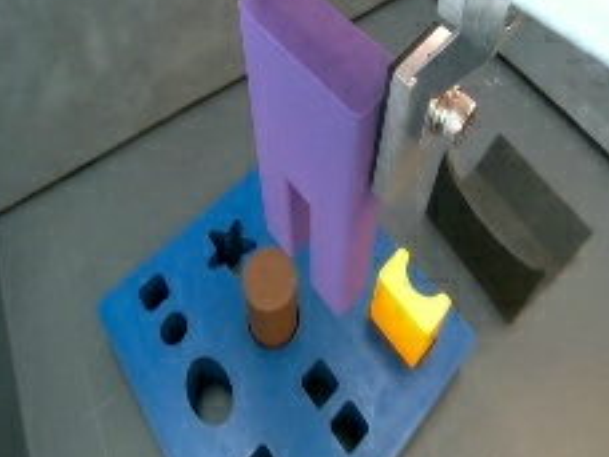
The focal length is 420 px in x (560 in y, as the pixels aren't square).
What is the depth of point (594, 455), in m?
0.35
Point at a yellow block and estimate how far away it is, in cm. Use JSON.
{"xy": [410, 319], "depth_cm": 30.3}
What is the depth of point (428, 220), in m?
0.46
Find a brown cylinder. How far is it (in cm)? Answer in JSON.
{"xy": [271, 284], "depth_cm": 30.9}
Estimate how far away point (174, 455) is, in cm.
30.1
